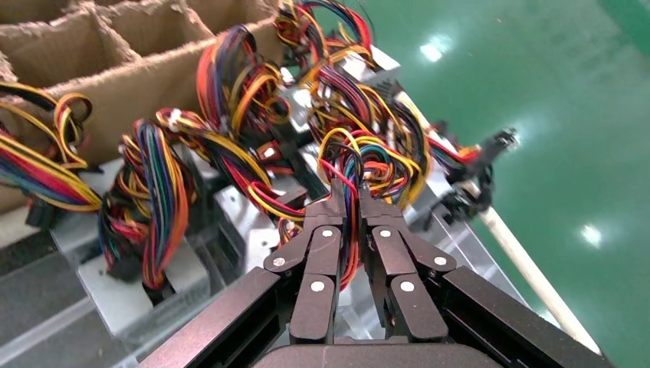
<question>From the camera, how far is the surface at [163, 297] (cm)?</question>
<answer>Around 28.2 cm.</answer>
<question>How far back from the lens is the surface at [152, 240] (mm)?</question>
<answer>Looks like 249 mm.</answer>
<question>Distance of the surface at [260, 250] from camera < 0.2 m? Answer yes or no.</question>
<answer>no</answer>
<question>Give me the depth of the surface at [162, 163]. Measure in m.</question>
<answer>Roughly 0.238 m from the viewpoint.</answer>
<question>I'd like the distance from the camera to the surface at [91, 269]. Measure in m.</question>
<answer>Close to 0.270 m.</answer>
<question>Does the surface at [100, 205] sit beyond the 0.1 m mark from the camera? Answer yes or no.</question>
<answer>yes</answer>
